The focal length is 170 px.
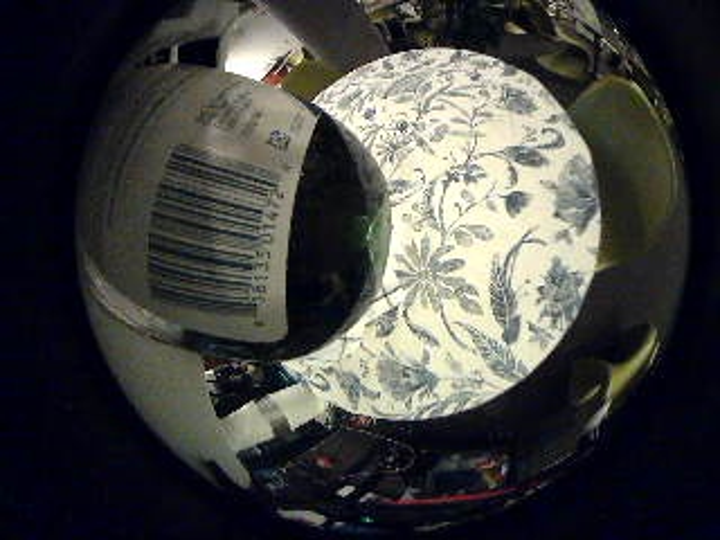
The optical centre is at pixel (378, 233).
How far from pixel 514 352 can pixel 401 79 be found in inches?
22.02

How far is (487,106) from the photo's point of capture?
8.72 inches

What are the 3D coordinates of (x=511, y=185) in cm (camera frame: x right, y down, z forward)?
(16.9, -5.1, 18.4)

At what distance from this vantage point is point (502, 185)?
0.623 feet

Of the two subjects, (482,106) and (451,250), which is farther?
(482,106)

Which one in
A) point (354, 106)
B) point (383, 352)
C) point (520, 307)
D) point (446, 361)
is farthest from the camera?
point (354, 106)

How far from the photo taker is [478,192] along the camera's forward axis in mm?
204

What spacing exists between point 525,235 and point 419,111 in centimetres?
27.8

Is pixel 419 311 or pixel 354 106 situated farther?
pixel 354 106

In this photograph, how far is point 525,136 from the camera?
0.183 metres

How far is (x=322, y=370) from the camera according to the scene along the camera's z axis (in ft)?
0.789

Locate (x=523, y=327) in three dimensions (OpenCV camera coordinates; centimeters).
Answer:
(16.3, 11.8, 13.9)

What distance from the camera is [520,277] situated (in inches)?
6.15

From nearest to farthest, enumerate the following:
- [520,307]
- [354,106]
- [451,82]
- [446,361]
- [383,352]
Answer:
[520,307] < [446,361] < [383,352] < [451,82] < [354,106]

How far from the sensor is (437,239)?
216 mm

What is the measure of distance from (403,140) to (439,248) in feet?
0.648

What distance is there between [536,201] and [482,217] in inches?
3.02

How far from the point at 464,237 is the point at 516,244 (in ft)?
0.214

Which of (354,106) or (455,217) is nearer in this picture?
(455,217)

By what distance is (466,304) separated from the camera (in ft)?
0.585

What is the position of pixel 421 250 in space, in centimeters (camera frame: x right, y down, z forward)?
(5.3, 3.4, 22.2)

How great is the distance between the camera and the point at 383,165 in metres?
0.288

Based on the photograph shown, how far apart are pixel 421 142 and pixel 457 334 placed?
28.6cm
